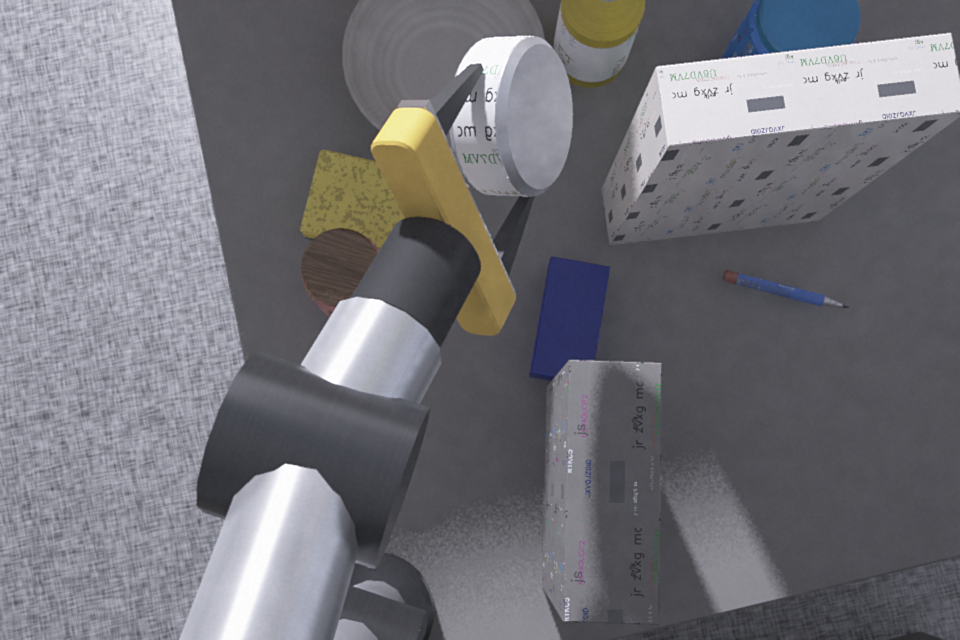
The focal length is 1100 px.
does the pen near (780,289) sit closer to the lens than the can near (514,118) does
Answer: no
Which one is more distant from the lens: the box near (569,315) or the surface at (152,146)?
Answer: the surface at (152,146)
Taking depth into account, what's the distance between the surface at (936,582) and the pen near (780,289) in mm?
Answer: 886mm
